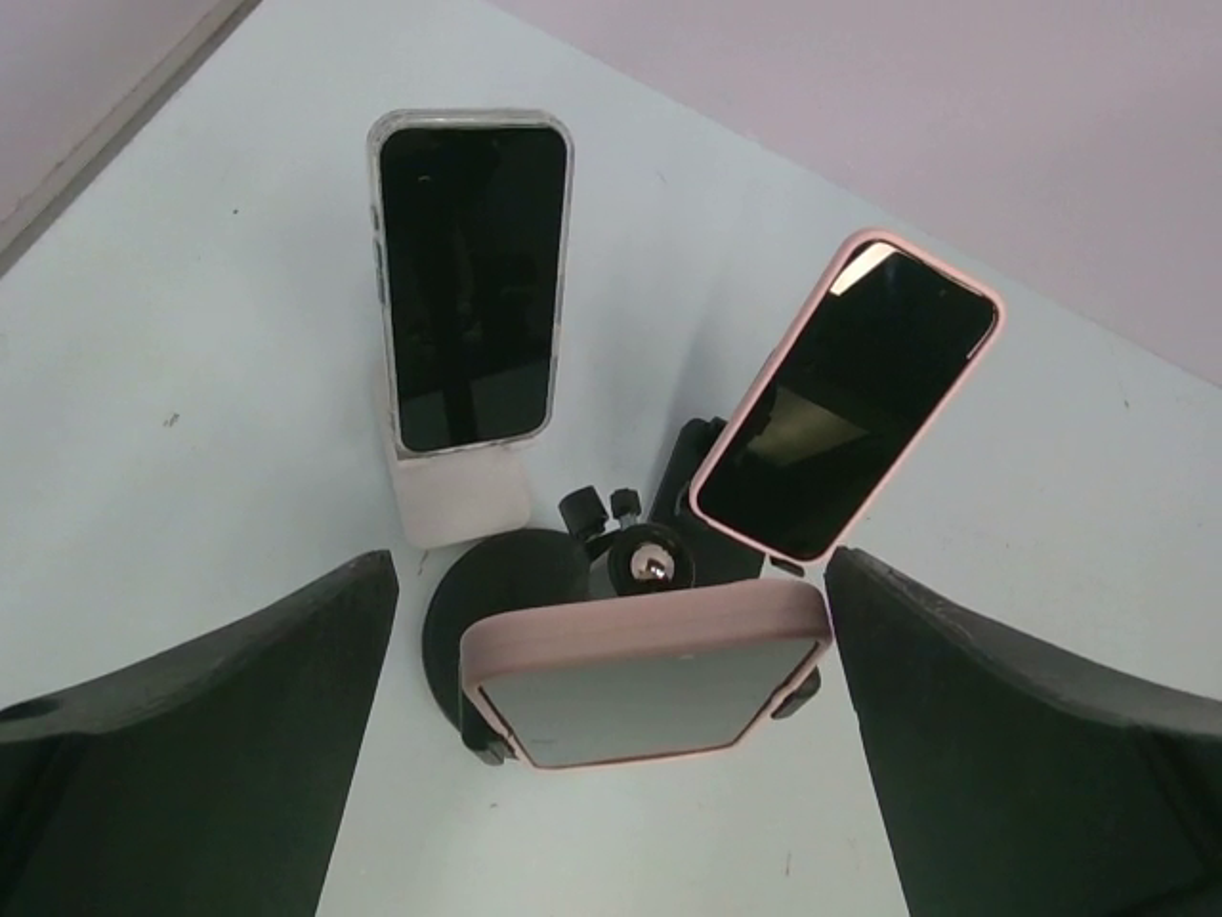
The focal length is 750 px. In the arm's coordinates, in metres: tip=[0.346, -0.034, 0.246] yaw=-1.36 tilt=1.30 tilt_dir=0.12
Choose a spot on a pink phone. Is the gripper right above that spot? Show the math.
Pink phone: pixel (663, 673)
Spot straight below the gripper: (465, 690)
Gap right in the picture: about 0.014 m
Gap up in the picture: about -0.021 m (measured in the arm's xy plane; from this camera angle, the point appears above the landing spot)
Picture right, in the arm's axes = (cos(yaw), sin(yaw)) = (cos(-1.36), sin(-1.36)) = (0.209, -0.978)
Picture up, in the arm's axes = (-sin(yaw), cos(yaw)) = (0.978, 0.209)
Move = gap right * picture right + gap up * picture up = 0.014 * (0.209, -0.978) + (-0.021) * (0.978, 0.209) = (-0.018, -0.018) m
Target = tip + move = (0.346, -0.034) + (-0.018, -0.018) = (0.328, -0.052) m
Distance to move = sqrt((-0.018)^2 + (-0.018)^2) = 0.025 m
Lined up (within 0.02 m)? 0.025 >= 0.02, so no
